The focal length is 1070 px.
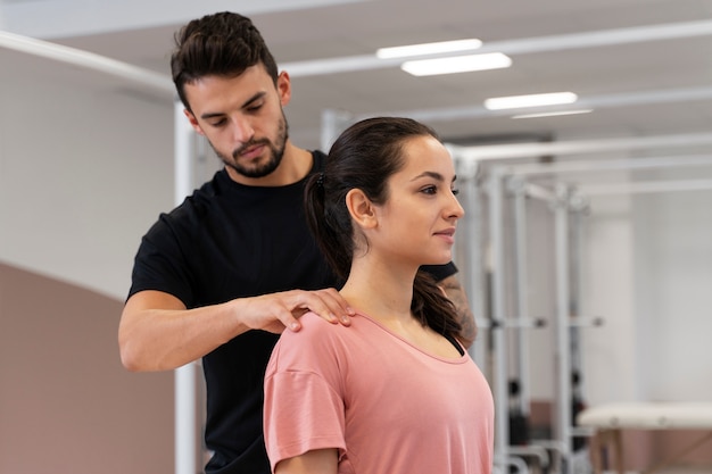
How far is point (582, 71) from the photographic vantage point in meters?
5.57

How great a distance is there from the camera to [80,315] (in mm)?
2176

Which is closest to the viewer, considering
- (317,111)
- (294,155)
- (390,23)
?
(294,155)

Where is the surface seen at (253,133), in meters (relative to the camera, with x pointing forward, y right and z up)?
(1.62, -0.16, 0.16)

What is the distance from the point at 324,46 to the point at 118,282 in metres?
2.93

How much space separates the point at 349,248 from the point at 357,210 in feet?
0.25

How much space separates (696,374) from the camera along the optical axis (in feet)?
23.6

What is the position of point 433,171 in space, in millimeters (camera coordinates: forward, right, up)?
(1275, 92, 78)

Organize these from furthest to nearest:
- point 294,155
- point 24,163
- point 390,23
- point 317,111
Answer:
point 317,111 > point 390,23 > point 24,163 > point 294,155

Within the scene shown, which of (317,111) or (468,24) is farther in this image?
(317,111)

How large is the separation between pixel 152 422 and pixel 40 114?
76 centimetres

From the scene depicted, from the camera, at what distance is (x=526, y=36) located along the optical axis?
16.2ft

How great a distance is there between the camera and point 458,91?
6.00 m

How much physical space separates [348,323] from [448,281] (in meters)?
0.49

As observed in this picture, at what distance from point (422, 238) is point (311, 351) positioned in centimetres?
20

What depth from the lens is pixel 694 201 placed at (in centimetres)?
723

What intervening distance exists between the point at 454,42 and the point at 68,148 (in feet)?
10.1

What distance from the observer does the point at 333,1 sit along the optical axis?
12.8ft

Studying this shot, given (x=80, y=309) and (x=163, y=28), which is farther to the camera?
(x=163, y=28)

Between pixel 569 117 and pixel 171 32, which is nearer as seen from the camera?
pixel 171 32

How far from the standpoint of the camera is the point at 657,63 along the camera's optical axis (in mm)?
5438

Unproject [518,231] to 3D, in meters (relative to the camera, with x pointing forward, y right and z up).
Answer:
(5.89, 0.89, 0.03)

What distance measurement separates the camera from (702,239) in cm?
719
